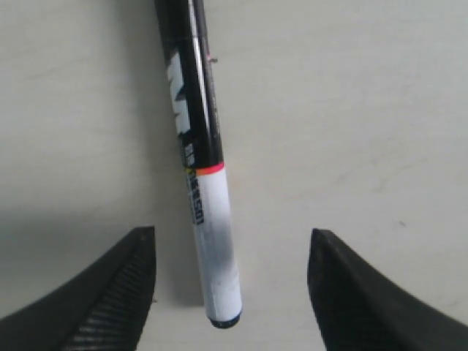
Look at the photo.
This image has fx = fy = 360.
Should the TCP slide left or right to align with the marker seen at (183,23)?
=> left
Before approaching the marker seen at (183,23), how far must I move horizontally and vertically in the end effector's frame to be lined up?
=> 1.6 cm left, 7.2 cm up
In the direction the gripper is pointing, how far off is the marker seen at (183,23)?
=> roughly 1.3 cm
